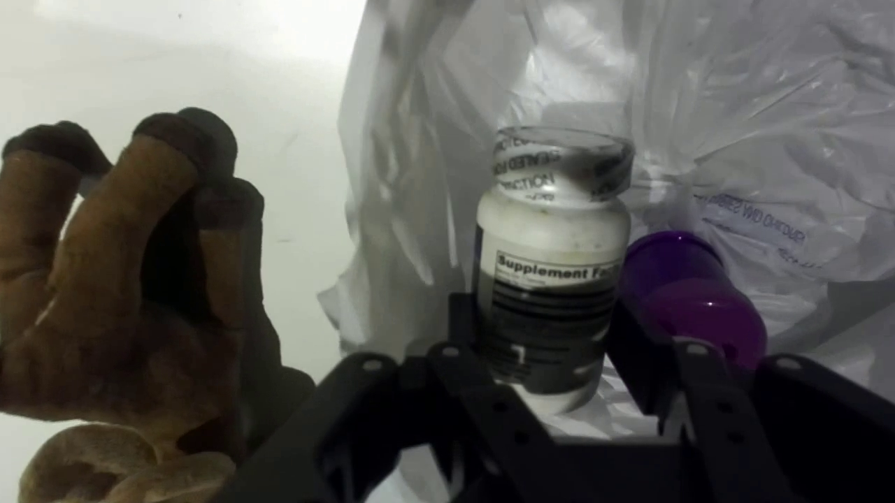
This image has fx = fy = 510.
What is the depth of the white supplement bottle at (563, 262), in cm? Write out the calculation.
Real span: about 4.3 cm
Endpoints: (475, 253), (621, 269)
Span in pixels = sqrt((621 - 475)^2 + (269 - 253)^2) = 147 px
Distance = focal length * real span / span in pixels = 510 * 4.3 / 147 = 14.9 cm
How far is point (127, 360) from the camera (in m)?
0.201
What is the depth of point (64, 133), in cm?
23.3
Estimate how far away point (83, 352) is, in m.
0.185
